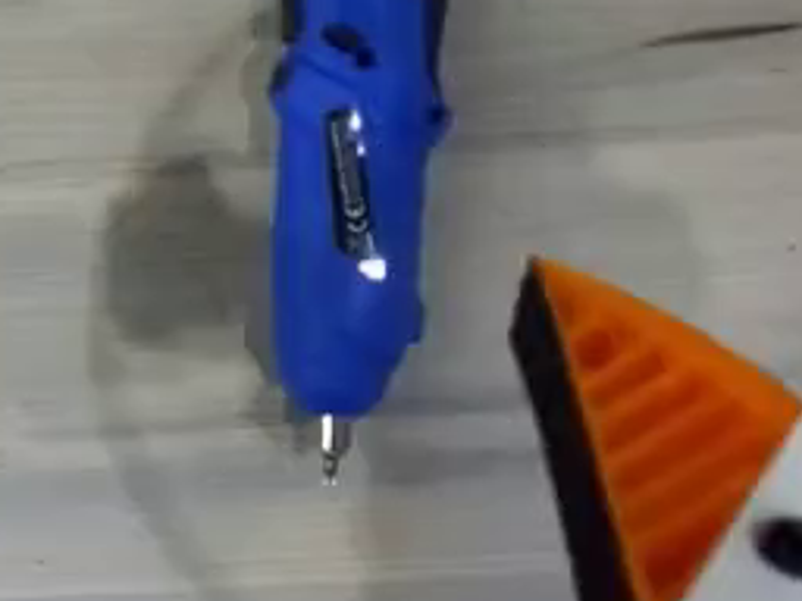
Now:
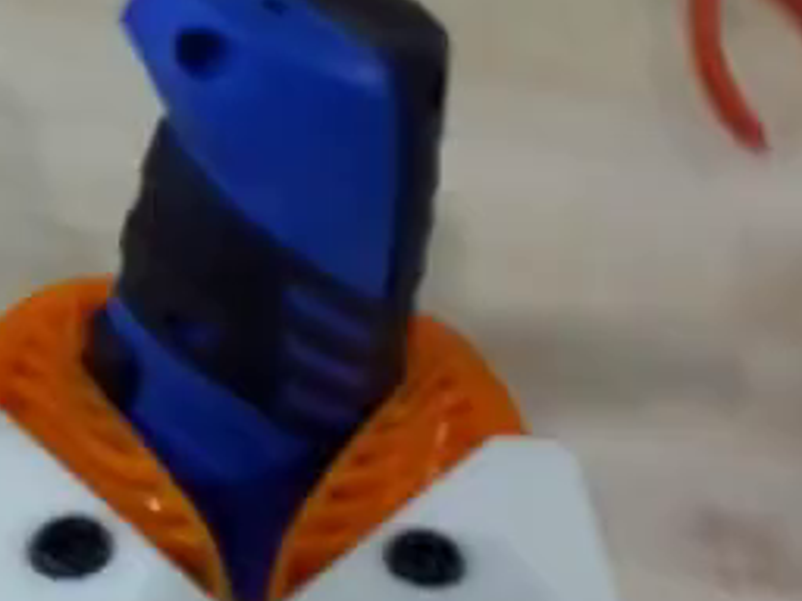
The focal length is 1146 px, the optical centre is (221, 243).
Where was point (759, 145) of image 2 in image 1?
out of view
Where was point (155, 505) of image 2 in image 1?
on the gripper
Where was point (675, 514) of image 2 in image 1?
out of view
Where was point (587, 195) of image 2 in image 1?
out of view
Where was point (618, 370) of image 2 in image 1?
out of view
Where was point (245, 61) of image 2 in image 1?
moved
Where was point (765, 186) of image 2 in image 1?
out of view
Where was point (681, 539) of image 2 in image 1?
out of view
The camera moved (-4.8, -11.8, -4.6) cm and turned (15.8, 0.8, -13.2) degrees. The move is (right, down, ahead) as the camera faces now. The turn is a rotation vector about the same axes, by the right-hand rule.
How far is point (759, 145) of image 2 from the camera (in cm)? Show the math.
In image 1: out of view, so can't triangulate
Depth ≈ 45.8 cm
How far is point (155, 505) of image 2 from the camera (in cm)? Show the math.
In image 1: it moves with the camera, so can't triangulate
Depth ≈ 13.3 cm
